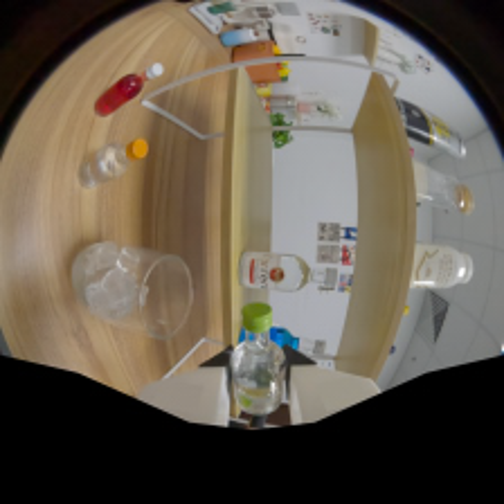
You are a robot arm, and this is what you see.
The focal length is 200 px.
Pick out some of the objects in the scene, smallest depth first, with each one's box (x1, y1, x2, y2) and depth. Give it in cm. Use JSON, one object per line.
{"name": "clear bottle with orange cap", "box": [79, 140, 148, 189], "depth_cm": 12.4}
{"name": "wooden shelf", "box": [335, 74, 416, 380], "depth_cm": 17.2}
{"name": "white bottle", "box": [238, 252, 310, 292], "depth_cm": 18.1}
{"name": "green plant", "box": [270, 112, 292, 148], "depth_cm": 119.9}

